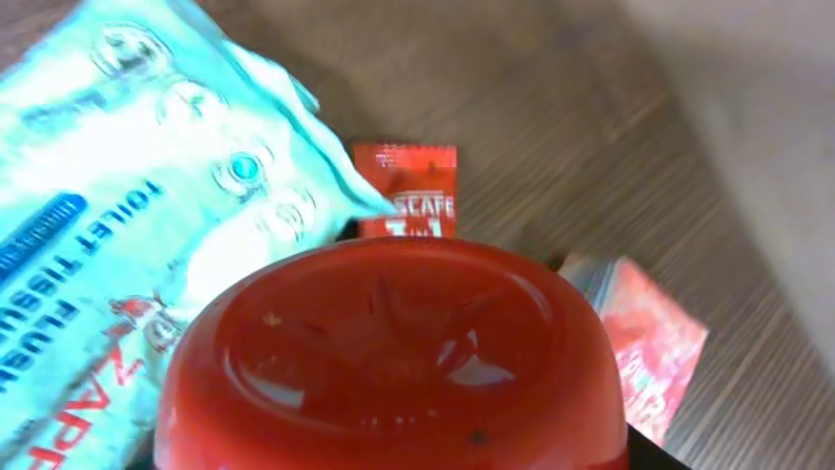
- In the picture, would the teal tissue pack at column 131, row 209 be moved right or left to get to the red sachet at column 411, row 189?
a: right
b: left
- a: right
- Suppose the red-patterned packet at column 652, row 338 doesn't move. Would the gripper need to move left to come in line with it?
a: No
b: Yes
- a: No
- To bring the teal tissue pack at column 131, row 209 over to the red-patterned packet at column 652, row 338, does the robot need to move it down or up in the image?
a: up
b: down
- b: down
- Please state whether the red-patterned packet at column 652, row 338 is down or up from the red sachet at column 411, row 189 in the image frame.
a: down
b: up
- a: down
